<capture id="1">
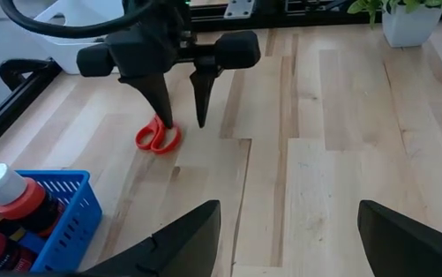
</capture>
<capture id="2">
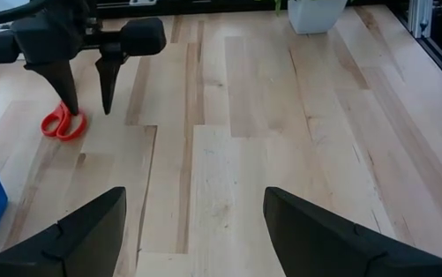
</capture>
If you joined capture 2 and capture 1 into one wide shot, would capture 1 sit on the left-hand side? yes
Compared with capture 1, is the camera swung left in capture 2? no
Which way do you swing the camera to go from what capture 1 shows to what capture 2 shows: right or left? right
